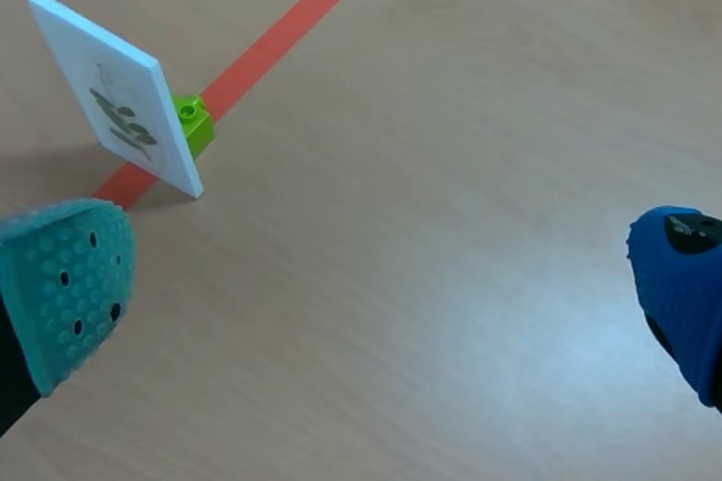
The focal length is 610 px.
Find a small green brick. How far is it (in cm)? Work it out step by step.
Pixel: (196, 122)
Edge pixels: (187, 97), (205, 147)
Size in pixels = √((205 − 187)² + (147 − 97)²) = 53 px
Actual size ≈ 2.8 cm
Distance = focal length × actual size / size in pixels = 610 × 2.8 / 53 = 32.2 cm
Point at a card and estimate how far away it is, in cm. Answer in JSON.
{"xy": [120, 87], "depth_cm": 26.3}
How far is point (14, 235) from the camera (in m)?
0.084
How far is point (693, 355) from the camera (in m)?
0.096
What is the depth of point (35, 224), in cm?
8.8
